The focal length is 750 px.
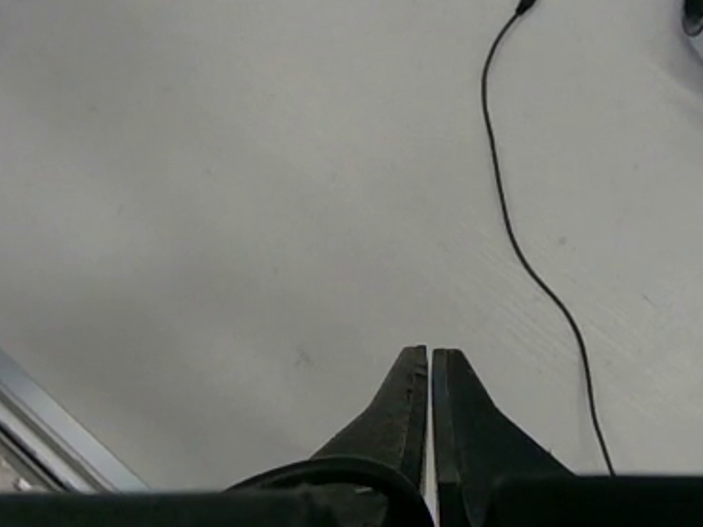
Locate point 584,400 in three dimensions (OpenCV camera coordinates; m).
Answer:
(0.136, 0.080, 0.425)

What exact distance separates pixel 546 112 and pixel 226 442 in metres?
0.275

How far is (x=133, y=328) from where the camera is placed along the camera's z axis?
46.6 centimetres

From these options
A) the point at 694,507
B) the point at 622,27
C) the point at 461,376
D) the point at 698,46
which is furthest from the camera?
the point at 622,27

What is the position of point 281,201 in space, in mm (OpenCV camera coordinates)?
(-42, -38, 462)

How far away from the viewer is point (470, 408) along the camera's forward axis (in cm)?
10.5

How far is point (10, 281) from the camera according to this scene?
0.480 meters

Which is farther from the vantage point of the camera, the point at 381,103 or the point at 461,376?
the point at 381,103

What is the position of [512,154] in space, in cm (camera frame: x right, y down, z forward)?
(9.8, -6.6, 44.6)

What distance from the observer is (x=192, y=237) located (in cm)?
46.7

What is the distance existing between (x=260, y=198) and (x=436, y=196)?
10.8 cm

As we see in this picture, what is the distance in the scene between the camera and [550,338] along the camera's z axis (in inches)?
16.99

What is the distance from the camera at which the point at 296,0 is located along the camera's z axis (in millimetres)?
475

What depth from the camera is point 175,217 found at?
47.0cm

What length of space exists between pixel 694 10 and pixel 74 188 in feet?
1.265

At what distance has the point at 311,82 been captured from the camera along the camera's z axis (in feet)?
1.534

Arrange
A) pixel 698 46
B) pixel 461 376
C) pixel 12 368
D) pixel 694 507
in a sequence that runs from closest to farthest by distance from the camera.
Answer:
pixel 694 507 → pixel 461 376 → pixel 698 46 → pixel 12 368

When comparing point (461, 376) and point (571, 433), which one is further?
point (571, 433)

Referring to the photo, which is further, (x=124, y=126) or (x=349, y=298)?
(x=124, y=126)

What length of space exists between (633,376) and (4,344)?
378 millimetres

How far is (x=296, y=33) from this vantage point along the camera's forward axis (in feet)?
1.549

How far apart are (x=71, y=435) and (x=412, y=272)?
224mm

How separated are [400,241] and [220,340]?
0.123 metres
